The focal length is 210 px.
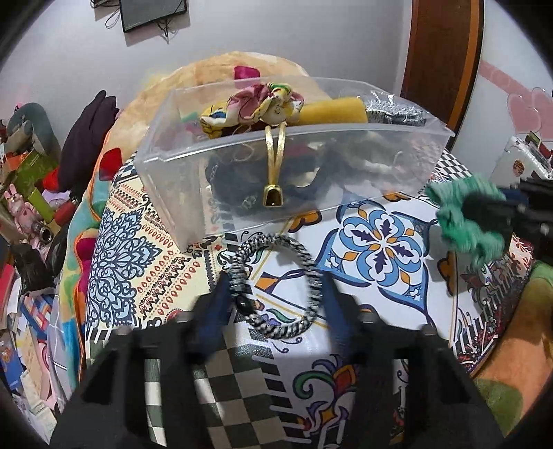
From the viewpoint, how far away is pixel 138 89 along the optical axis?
949 mm

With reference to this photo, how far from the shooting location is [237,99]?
3.96 inches

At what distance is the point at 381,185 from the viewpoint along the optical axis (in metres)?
0.164

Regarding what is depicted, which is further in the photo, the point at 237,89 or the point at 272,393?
the point at 237,89

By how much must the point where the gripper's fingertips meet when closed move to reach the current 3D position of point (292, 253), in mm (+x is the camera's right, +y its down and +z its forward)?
(11, -14, 10)

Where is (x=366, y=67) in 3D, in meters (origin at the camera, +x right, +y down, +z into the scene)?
(0.797, -1.384, 1.389)

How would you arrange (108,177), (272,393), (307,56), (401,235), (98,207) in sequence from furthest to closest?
1. (307,56)
2. (108,177)
3. (98,207)
4. (401,235)
5. (272,393)

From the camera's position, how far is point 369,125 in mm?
113

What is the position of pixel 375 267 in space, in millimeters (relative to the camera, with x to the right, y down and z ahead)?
(67, 31, 133)

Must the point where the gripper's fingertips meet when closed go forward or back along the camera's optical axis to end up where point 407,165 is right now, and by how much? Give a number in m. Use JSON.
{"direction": "forward", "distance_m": 0.023}

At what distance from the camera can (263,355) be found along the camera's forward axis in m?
0.098

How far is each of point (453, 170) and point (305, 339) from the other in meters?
0.318

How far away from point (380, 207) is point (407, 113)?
0.092m

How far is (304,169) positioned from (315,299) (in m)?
0.078

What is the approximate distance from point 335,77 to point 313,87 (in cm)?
163.3

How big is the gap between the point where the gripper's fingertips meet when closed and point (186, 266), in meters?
0.062

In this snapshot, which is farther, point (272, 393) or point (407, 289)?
point (407, 289)

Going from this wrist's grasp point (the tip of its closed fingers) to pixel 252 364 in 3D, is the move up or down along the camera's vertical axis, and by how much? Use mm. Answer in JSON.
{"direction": "down", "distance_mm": 40}

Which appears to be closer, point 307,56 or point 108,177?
point 108,177

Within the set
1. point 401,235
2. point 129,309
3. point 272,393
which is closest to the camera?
point 272,393

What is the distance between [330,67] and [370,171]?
172.8 centimetres

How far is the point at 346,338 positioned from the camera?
0.245ft

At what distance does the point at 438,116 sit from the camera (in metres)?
1.290

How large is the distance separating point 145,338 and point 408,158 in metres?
0.204

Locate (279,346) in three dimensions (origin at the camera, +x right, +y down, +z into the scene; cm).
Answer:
(0.1, 6.7, 10.2)

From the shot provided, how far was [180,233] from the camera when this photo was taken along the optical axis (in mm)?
127

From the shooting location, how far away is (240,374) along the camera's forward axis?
0.295 feet
